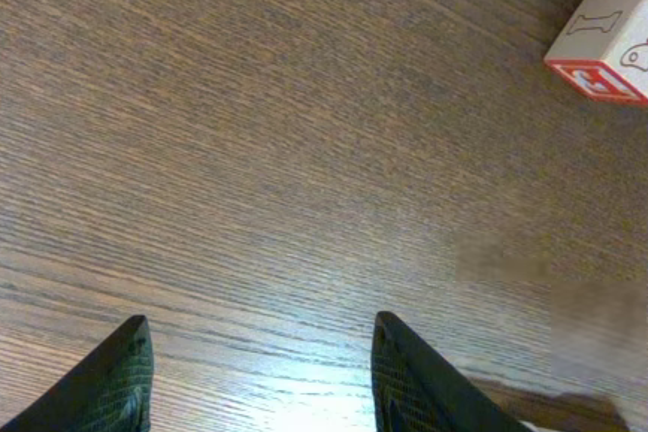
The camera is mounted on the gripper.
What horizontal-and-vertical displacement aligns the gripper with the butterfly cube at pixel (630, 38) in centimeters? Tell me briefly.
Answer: 12.5 cm right and 4.0 cm up in the tool frame.
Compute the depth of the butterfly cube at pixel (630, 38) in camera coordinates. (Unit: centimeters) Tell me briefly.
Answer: Somewhere near 16.3 cm.
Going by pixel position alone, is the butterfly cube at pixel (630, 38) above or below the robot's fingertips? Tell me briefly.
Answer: The butterfly cube at pixel (630, 38) appears above the robot's fingertips in the photo.
